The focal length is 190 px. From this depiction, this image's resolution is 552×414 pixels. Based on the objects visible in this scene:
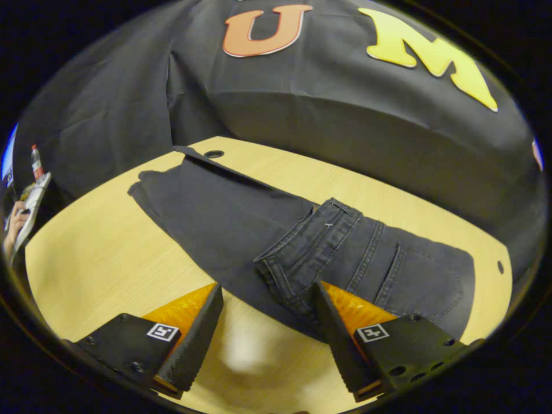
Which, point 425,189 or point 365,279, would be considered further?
point 425,189

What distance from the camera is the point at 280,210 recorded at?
26.2 cm

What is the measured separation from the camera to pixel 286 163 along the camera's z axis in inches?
17.09

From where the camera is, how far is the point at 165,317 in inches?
3.05

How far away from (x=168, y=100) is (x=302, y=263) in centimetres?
75.9

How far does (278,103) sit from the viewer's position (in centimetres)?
40.1

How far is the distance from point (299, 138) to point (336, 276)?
0.40 meters

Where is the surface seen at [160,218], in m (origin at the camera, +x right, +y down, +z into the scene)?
(-0.166, 0.017, 0.231)

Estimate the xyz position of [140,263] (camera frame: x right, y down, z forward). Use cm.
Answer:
(-16.4, 7.7, 17.1)

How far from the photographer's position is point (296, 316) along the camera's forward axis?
0.14 meters

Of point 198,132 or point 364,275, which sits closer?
point 364,275

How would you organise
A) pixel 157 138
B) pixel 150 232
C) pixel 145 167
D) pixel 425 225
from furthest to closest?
1. pixel 157 138
2. pixel 145 167
3. pixel 425 225
4. pixel 150 232

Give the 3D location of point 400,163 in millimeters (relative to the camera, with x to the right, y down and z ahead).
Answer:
(291, -116, 352)

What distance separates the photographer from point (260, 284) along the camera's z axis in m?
0.17

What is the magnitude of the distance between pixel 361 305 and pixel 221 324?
0.12 meters

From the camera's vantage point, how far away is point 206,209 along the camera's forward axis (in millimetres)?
251

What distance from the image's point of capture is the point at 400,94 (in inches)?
9.72

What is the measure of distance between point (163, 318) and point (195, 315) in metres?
0.02

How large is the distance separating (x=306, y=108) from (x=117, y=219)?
472mm

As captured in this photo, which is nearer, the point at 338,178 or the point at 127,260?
the point at 127,260

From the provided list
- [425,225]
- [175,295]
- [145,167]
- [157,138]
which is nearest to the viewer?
[175,295]

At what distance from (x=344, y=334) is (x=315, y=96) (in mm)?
458

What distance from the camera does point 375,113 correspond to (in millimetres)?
307
